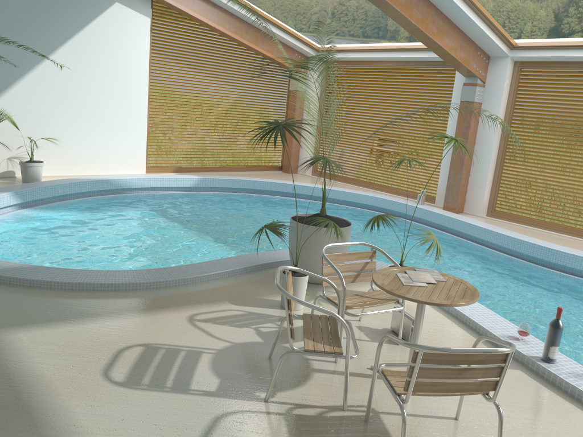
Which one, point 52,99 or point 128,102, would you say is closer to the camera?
point 52,99

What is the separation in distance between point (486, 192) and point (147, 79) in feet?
24.1

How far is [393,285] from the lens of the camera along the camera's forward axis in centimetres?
328

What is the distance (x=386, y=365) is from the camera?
9.84 feet

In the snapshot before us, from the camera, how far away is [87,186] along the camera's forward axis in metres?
9.40

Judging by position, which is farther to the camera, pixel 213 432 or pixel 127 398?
pixel 127 398

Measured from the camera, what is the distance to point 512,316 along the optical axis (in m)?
5.64

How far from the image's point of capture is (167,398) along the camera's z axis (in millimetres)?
3059

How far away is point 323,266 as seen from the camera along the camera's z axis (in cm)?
399

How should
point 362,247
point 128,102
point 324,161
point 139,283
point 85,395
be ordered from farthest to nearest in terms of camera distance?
1. point 128,102
2. point 362,247
3. point 139,283
4. point 324,161
5. point 85,395

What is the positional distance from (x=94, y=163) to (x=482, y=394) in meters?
9.35

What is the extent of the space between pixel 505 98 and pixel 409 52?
2404 millimetres

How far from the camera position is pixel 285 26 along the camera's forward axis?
11.9 metres

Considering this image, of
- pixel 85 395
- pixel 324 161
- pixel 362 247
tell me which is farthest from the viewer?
pixel 362 247

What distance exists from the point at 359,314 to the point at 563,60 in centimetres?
752

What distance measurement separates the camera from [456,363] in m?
2.54

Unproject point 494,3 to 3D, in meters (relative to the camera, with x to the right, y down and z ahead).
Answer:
(6.38, -6.77, 15.87)

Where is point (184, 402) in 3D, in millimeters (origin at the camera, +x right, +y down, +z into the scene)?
(-644, 1105, 3030)

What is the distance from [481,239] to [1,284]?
732 cm

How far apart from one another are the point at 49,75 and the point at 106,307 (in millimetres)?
6867

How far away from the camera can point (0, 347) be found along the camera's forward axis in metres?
3.44

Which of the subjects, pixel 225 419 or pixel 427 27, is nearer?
pixel 225 419

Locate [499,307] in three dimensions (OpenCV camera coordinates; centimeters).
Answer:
(241, 104, 587)
